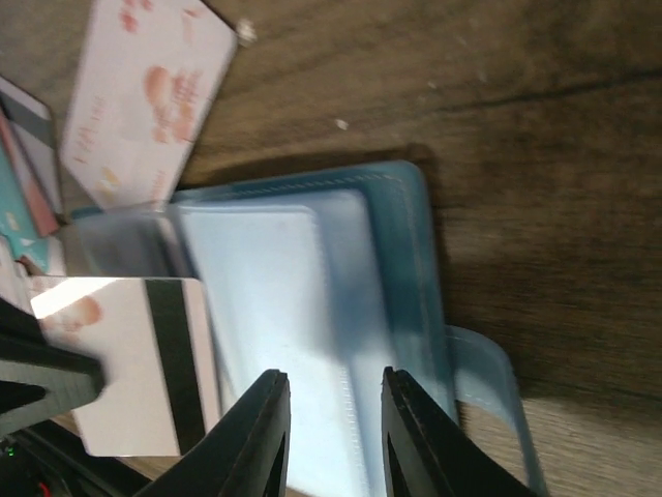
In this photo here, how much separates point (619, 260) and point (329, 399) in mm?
75

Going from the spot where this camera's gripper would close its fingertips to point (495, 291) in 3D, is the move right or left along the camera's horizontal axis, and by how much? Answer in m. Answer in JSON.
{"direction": "right", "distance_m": 0.036}

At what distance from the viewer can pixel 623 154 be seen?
0.225ft

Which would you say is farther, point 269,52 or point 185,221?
point 185,221

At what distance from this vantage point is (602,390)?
0.276 ft

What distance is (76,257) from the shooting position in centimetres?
20.5

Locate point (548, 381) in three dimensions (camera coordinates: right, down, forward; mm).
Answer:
(50, 30, 90)

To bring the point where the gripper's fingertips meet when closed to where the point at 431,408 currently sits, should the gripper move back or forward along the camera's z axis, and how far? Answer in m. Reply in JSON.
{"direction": "back", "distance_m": 0.023}

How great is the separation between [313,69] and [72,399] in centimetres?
13.2

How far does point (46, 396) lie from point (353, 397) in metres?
0.105

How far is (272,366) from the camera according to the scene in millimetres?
119

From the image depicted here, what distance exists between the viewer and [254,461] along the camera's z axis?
0.206 ft

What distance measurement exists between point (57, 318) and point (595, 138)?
0.504ft

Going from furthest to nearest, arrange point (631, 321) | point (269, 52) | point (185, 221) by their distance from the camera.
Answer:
point (185, 221) → point (269, 52) → point (631, 321)

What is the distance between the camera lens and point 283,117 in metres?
0.104

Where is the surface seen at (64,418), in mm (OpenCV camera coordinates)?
(-220, 141, 332)

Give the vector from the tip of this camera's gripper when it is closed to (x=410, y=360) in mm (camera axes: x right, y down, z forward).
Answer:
(18, -7, 3)

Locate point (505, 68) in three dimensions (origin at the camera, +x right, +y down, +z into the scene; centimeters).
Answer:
(3.2, -3.3, 7.3)

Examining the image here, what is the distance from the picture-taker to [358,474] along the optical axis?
114 mm

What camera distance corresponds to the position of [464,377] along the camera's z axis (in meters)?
0.098

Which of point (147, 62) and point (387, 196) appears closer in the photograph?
point (387, 196)

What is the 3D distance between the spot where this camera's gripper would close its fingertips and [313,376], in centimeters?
1.6

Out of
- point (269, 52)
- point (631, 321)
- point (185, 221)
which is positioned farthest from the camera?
point (185, 221)

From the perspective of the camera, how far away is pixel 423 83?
0.082 meters

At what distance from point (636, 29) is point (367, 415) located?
0.320ft

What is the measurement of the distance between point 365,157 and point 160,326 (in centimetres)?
8.8

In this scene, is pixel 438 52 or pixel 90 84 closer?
pixel 438 52
